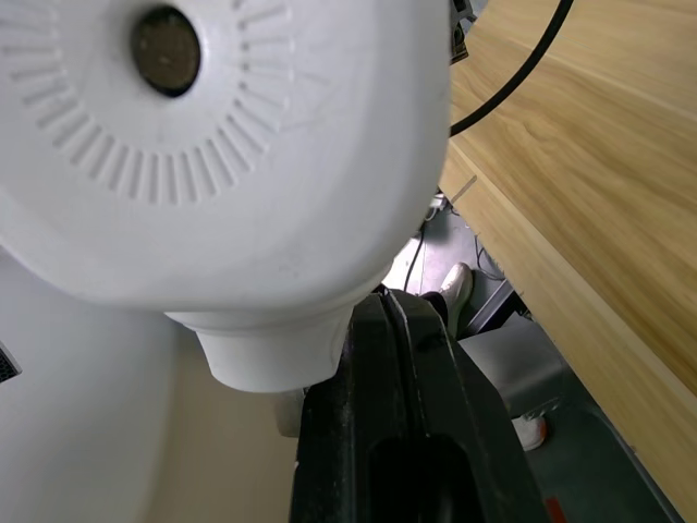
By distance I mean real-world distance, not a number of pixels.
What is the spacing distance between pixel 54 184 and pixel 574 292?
0.382 metres

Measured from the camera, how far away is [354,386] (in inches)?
2.42

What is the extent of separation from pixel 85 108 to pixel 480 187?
498 millimetres

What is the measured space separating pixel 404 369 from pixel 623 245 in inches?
13.75

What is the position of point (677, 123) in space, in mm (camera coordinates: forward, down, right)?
(338, -113, 266)

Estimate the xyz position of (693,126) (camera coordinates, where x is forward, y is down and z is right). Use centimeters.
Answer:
(32.8, -10.7, 27.0)

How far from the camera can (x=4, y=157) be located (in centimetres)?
5.2

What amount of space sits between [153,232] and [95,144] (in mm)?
13

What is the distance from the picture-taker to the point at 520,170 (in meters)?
0.464

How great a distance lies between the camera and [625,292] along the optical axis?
0.324 metres

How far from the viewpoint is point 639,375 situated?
29.5 cm

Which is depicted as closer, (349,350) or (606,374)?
(349,350)

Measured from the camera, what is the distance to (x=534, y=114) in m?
0.473

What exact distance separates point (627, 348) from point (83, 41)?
1.183ft

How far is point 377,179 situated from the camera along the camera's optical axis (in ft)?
0.170

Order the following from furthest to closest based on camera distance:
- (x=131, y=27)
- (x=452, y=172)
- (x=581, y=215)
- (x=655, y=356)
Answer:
(x=452, y=172), (x=581, y=215), (x=655, y=356), (x=131, y=27)

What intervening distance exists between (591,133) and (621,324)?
0.630ft

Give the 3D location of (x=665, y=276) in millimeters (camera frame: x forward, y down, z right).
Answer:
(306, 9, 231)

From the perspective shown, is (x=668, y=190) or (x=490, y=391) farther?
(x=668, y=190)

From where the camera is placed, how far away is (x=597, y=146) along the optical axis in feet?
1.293

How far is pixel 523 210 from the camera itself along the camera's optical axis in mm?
439

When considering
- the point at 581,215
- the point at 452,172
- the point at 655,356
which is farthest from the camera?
the point at 452,172

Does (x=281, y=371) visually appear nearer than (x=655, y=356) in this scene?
Yes
